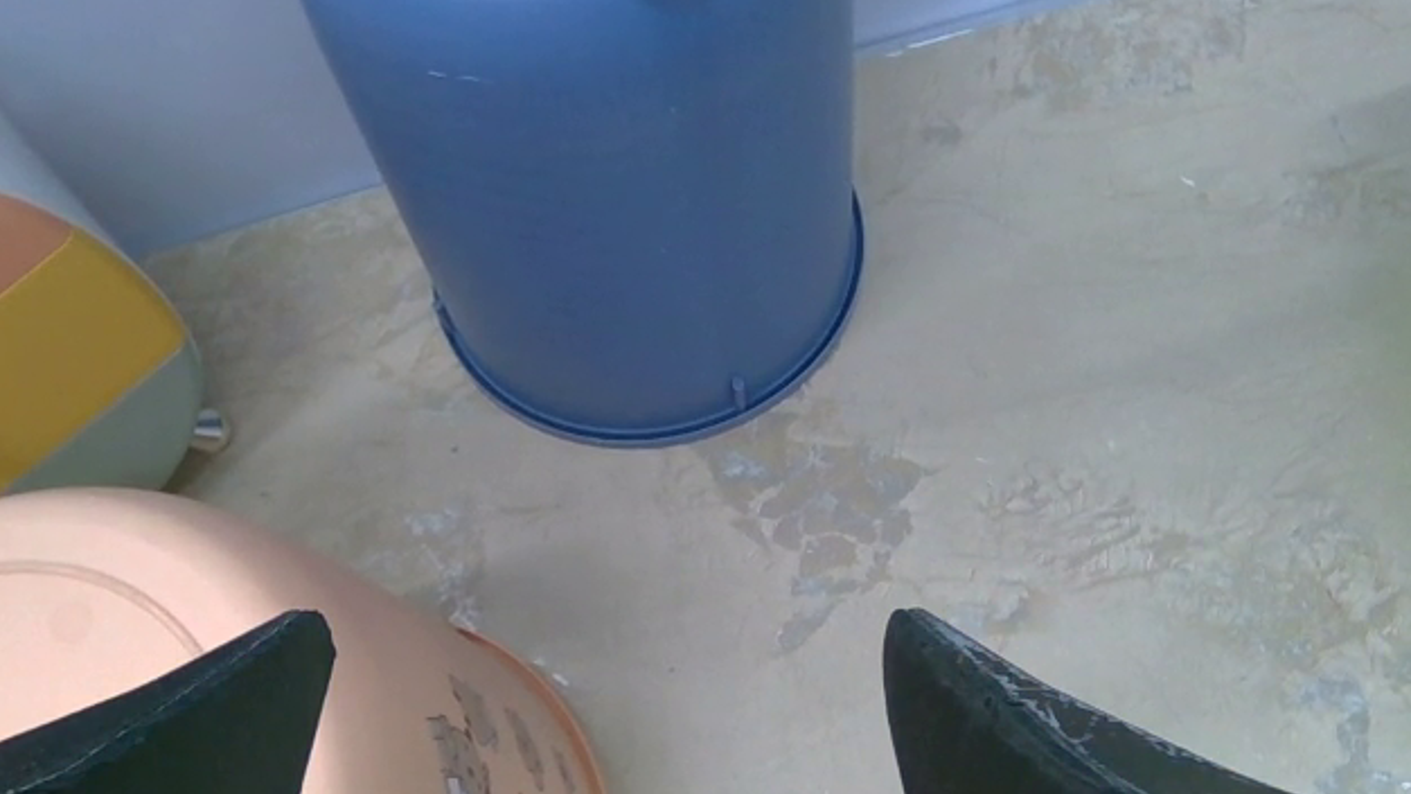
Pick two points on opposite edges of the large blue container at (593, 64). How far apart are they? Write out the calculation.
True size ≈ 19.4 cm
Opposite edges: (386, 181), (850, 181)
Apparent size = 850 − 386 = 464 px
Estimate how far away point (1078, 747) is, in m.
0.09
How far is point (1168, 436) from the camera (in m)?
0.48
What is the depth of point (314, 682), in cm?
14.1
